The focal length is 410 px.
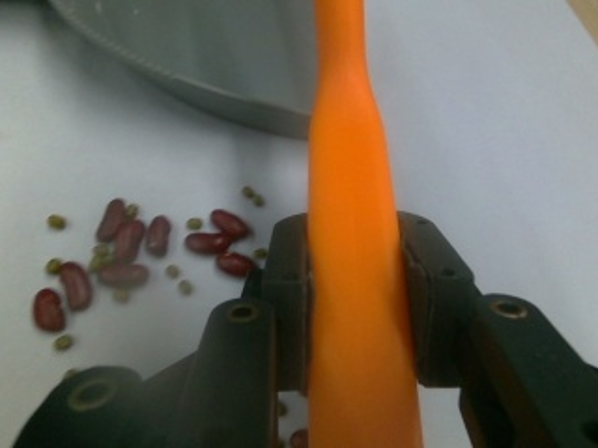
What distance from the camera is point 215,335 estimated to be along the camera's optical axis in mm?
65

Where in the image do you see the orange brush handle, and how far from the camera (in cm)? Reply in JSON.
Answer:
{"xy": [352, 187], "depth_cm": 9.1}

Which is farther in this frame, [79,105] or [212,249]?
[79,105]

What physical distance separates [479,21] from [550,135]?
0.341 ft

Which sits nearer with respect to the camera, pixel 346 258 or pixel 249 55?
pixel 346 258

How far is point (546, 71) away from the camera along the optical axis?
26.4cm

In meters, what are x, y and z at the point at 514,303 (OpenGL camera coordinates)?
(0.038, -0.014, -0.069)

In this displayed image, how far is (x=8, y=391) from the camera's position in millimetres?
121

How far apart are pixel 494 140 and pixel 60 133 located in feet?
0.692

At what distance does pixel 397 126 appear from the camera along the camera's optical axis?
20.9cm

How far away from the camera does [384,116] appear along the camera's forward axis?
0.211 m

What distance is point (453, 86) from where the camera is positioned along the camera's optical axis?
0.773ft

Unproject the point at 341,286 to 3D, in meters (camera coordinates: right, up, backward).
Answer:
(0.009, -0.013, -0.082)

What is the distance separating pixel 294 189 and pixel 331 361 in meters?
0.108

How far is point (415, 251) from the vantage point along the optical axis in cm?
8.4

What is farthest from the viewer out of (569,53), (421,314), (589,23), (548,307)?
(589,23)

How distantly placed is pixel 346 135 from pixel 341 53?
0.020 metres

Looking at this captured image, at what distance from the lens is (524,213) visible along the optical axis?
197mm
